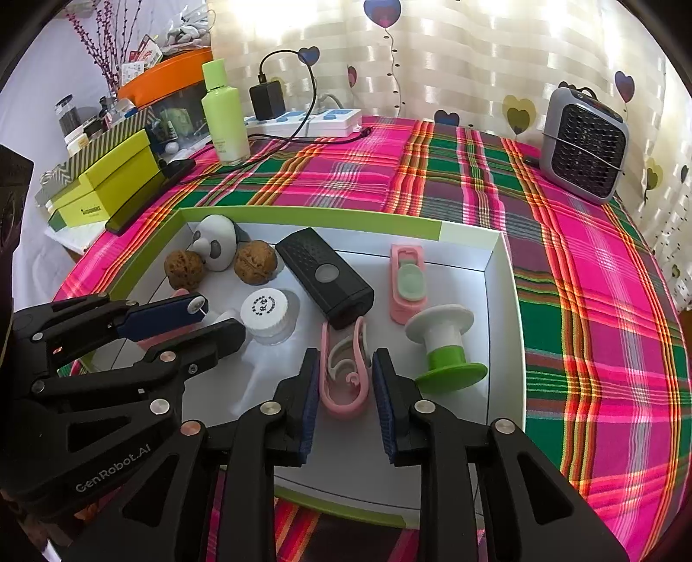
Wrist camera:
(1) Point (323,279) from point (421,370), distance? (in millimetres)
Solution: About 68 mm apart.
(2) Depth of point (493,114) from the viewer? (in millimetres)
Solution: Its depth is about 343 mm.
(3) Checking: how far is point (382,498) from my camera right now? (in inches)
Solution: 3 in or so.
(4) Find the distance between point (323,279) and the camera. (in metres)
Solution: Its depth is about 0.14 m.
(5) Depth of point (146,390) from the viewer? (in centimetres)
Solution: About 7 cm from the camera.
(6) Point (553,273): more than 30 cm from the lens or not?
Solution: no
